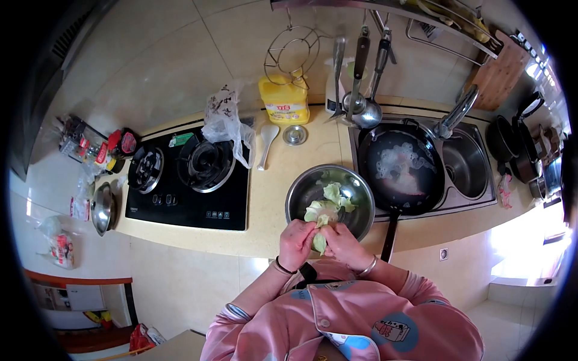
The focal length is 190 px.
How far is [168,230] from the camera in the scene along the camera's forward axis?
24.63 inches

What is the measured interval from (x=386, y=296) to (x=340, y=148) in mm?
503

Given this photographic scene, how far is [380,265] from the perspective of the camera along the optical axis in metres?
0.329

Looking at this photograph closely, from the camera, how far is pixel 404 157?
0.615 m

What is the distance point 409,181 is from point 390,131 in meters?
0.223

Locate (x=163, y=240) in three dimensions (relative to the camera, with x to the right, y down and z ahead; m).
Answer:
(-0.551, 0.249, 0.619)

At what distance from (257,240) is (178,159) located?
0.417 meters

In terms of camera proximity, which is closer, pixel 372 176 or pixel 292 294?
pixel 292 294

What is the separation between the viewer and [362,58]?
31.3 cm

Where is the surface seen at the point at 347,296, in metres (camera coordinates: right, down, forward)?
(0.087, 0.186, 0.249)

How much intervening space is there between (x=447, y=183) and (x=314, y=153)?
555 millimetres

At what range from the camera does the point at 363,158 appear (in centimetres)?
64.2

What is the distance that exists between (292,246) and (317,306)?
0.133 meters

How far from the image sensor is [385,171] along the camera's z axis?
612mm

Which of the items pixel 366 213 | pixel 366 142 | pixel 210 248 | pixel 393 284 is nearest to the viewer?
pixel 393 284

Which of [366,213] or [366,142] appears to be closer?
[366,213]

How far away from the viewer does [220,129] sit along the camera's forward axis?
56.4cm

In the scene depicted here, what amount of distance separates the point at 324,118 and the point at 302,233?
0.461 meters

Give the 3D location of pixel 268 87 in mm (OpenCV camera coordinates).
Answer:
(-75, -286, 508)

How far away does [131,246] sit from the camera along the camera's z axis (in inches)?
56.13

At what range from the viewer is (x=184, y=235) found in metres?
0.616

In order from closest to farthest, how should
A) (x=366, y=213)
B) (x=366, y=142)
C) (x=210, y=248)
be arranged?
1. (x=366, y=213)
2. (x=210, y=248)
3. (x=366, y=142)

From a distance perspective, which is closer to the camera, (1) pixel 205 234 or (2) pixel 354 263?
(2) pixel 354 263
